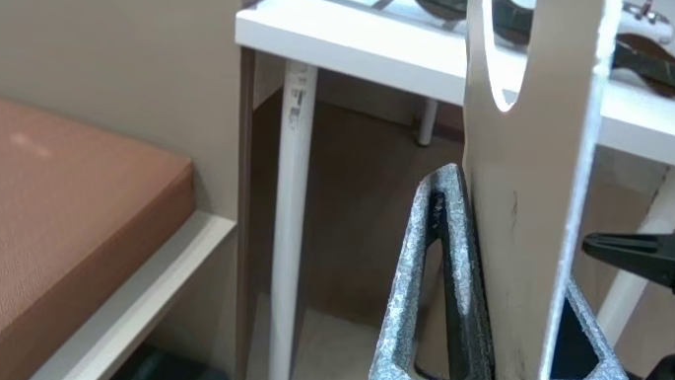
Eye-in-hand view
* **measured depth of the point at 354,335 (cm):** 127.9
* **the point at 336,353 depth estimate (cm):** 123.2
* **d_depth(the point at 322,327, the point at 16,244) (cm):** 61.4
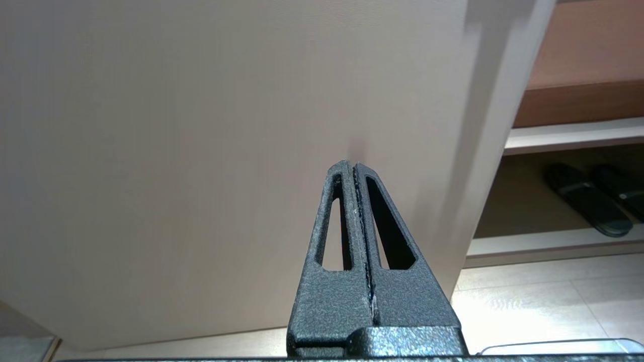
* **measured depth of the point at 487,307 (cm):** 78.8
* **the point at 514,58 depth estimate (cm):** 39.5
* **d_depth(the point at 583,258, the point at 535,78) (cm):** 29.1
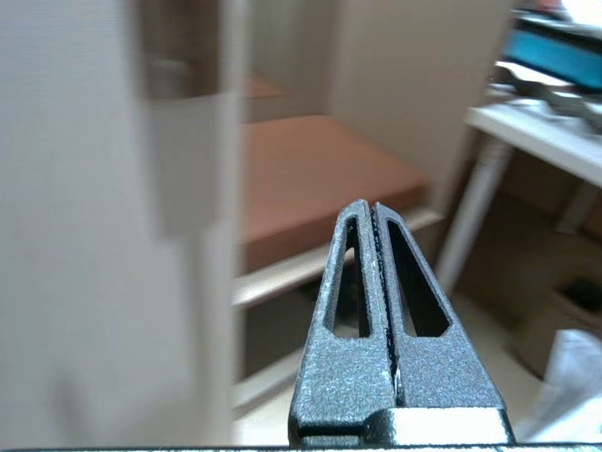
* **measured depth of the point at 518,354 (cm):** 118.3
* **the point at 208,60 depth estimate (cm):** 35.1
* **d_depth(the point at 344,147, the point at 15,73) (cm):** 78.4
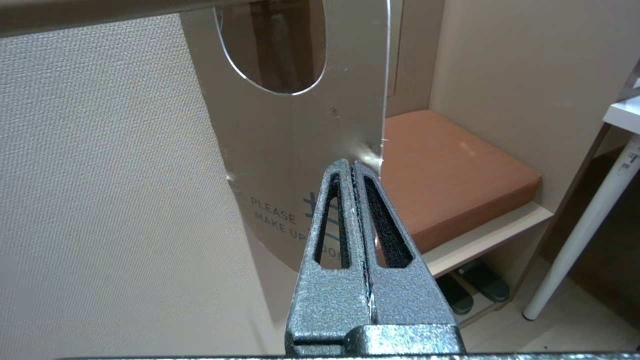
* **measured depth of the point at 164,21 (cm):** 17.6
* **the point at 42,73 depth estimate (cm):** 15.5
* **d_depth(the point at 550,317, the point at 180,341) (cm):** 70.8
